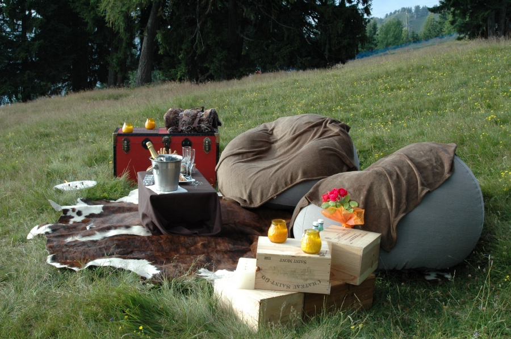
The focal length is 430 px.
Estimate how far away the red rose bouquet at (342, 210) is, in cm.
316.2
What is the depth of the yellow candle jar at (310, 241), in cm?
258.2
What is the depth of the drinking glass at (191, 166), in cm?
433.0
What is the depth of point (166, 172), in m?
3.654
